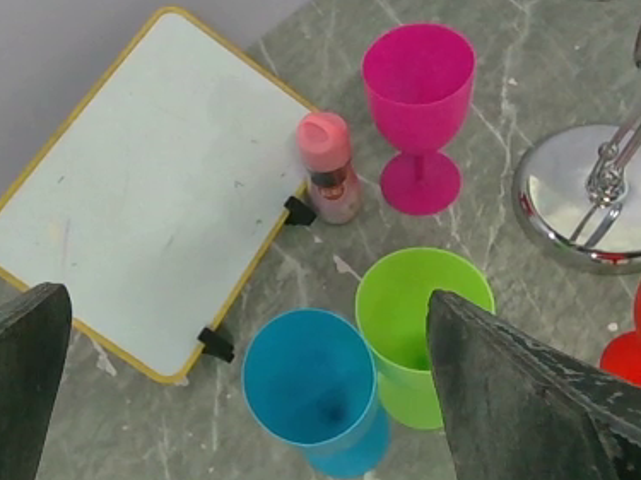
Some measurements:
Distance from the jaw tips to the small pink bottle at pixel (x=320, y=134) along the approach axis? No need to be exact. Still 12 in.
Please say if the small pink bottle at pixel (x=320, y=134) is on the left or right of the tool. Right for the small pink bottle at pixel (x=320, y=134).
